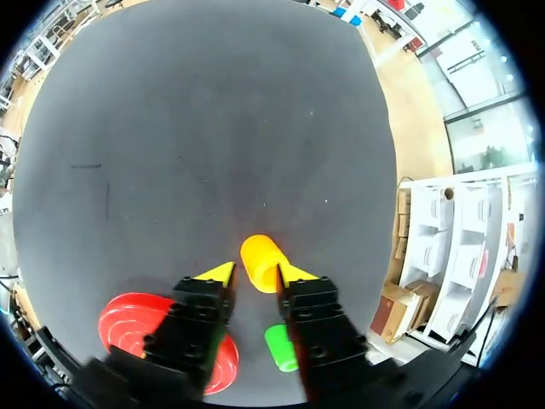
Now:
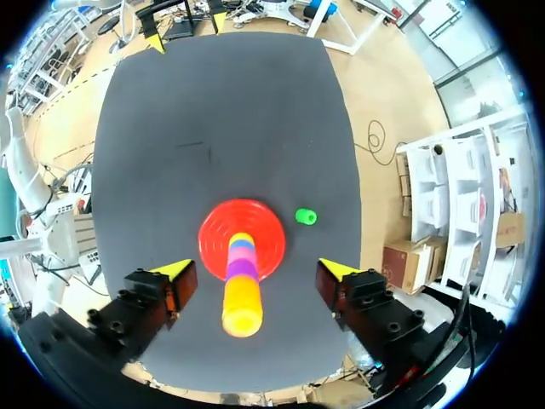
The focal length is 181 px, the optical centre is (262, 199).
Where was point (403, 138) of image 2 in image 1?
[408, 173]
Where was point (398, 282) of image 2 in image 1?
[378, 329]
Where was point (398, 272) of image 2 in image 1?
[381, 319]
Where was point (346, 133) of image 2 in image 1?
[388, 179]
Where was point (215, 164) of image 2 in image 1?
[112, 215]
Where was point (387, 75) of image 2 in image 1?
[401, 101]
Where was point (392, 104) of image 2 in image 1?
[402, 133]
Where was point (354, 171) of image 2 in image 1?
[386, 254]
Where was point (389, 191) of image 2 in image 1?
hidden
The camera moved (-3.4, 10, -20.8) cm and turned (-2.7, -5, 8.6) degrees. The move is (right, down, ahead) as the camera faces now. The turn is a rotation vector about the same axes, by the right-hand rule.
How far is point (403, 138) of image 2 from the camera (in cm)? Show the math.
Match in image 1: (408, 173)
Lens distortion: too large to triangulate
Depth: about 118.6 cm
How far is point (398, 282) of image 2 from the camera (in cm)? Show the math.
Match in image 1: (378, 329)
Lens distortion: too large to triangulate
Depth: about 101.5 cm
